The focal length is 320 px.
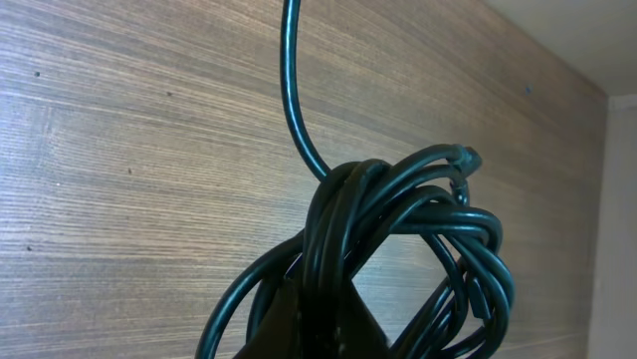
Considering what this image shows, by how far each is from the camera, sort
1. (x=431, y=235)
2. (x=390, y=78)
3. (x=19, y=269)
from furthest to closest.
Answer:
(x=390, y=78) → (x=19, y=269) → (x=431, y=235)

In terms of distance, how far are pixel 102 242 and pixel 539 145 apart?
2.098 feet

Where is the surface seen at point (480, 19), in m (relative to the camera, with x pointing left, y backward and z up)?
(-0.234, -0.465, 0.234)

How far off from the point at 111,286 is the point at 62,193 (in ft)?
0.248

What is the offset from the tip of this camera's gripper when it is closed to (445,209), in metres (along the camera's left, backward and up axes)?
(-0.045, -0.017, 0.023)

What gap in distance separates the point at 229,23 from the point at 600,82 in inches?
29.50

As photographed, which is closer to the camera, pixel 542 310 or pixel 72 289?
pixel 72 289

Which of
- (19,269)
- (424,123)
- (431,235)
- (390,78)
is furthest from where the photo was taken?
(424,123)

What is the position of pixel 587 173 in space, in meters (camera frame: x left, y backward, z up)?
(-0.550, -0.653, 0.015)

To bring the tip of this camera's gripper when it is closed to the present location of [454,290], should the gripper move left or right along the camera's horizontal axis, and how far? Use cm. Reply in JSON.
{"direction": "right", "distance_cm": 6.1}

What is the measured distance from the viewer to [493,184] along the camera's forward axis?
48.5 centimetres

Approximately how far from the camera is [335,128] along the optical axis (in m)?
0.340

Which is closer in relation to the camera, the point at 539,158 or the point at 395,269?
the point at 395,269

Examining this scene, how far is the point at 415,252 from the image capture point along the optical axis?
1.318ft

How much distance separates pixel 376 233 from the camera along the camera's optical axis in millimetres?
101

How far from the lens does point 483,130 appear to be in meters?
0.470

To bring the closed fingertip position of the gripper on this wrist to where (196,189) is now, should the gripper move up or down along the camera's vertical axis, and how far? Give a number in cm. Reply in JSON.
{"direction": "up", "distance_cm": 2.6}

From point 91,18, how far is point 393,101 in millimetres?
295

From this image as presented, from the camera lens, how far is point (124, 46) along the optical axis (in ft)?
0.792

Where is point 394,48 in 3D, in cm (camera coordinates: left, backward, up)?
(-8.9, -38.0, 15.6)

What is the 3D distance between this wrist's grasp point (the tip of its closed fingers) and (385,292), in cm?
30.9

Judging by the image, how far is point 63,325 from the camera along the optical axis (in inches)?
8.82

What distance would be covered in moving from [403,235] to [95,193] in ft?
1.031

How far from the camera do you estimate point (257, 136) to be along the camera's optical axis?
0.970ft

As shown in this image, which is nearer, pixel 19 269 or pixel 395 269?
pixel 19 269

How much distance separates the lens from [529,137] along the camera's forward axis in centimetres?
53.6

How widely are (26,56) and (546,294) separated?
29.93 inches
